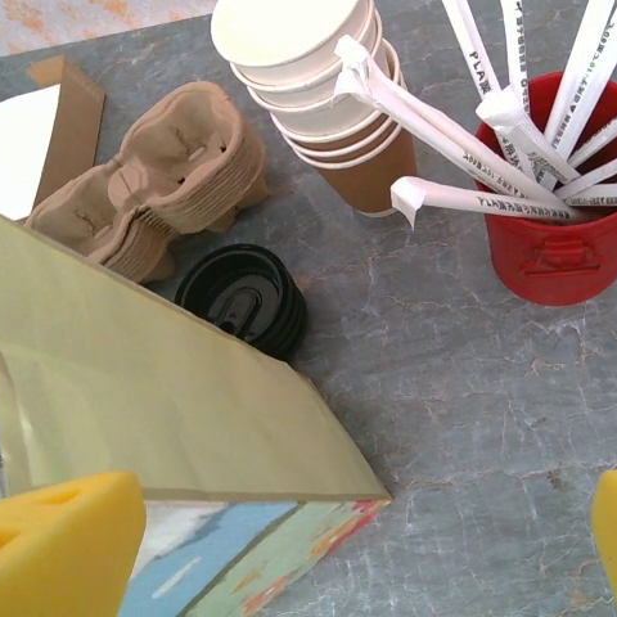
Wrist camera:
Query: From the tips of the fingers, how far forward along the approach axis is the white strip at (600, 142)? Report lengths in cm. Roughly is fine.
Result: The white strip at (600, 142): 22 centimetres.
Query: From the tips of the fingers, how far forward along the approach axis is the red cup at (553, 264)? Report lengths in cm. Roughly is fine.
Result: The red cup at (553, 264): 19 centimetres.
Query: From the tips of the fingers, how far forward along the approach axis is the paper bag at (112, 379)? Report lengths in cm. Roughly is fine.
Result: The paper bag at (112, 379): 6 centimetres.
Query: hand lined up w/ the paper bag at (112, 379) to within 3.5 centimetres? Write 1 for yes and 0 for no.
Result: 0
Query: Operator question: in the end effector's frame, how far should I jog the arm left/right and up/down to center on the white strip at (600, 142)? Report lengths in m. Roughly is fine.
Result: Shift 0.13 metres to the right and 0.03 metres up.
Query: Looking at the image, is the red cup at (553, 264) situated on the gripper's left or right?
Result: Right, no doubt.
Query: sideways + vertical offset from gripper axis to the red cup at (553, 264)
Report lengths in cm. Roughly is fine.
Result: To line the gripper up with the red cup at (553, 264) in its own frame, it should move 10 centimetres to the right and 3 centimetres down.
